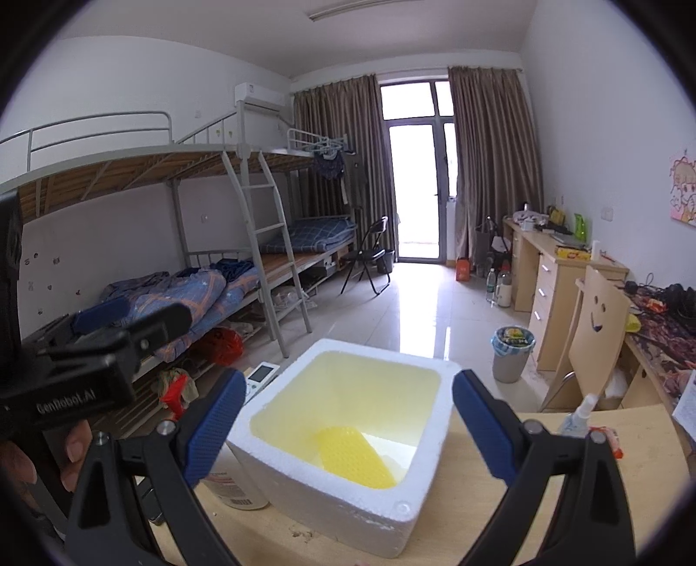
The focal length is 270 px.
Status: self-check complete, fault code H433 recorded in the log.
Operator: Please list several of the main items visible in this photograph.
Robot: White foam box, yellow item, bunk beds, ladder, curtains, desks, chairs, waste bin
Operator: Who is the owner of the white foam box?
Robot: The photograph does not show who owns the white foam box, so I cannot tell.
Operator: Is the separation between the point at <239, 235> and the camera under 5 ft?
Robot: no
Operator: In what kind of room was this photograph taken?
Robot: A dormitory-style bedroom
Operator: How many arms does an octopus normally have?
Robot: An octopus normally has eight arms.
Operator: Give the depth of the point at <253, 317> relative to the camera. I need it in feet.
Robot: 7.4 ft
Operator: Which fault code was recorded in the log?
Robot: The recorded fault code was H433.
